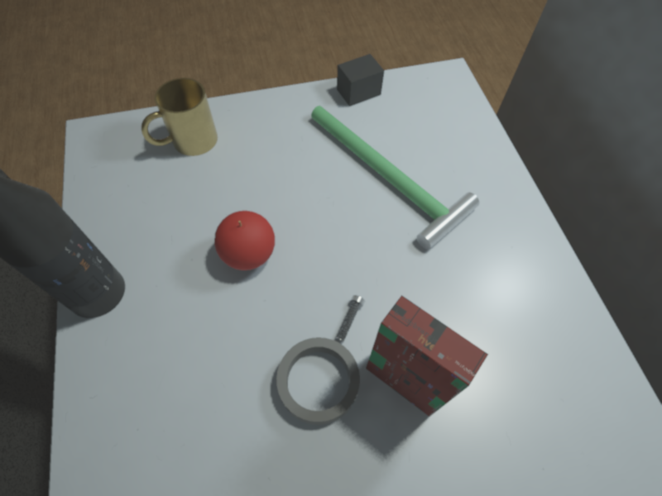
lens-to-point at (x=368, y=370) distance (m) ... 0.572
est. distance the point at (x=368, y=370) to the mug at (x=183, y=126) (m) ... 0.442
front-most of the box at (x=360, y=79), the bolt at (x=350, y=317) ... bolt
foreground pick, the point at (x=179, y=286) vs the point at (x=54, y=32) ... point at (x=179, y=286)
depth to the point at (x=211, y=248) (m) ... 0.655
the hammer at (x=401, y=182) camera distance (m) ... 0.689
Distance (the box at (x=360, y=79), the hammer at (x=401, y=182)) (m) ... 0.199
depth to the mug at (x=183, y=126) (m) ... 0.678
